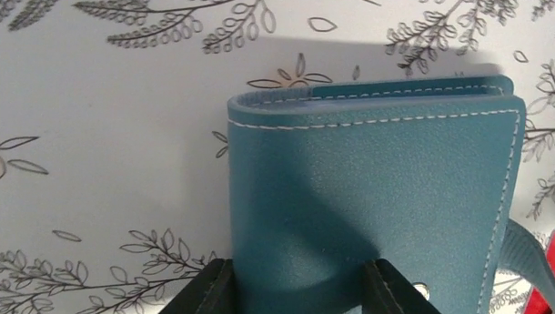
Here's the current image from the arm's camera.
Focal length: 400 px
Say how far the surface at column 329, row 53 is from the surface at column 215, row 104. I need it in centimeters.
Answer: Around 2.9 cm, point to point.
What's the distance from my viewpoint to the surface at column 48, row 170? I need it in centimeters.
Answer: Maybe 8.2 cm.
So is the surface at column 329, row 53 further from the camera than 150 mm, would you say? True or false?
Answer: False
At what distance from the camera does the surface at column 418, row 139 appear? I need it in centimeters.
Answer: The camera is 8.5 cm from the surface at column 418, row 139.
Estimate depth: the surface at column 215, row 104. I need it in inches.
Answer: That's 3.4 in.
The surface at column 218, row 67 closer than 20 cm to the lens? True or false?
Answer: True
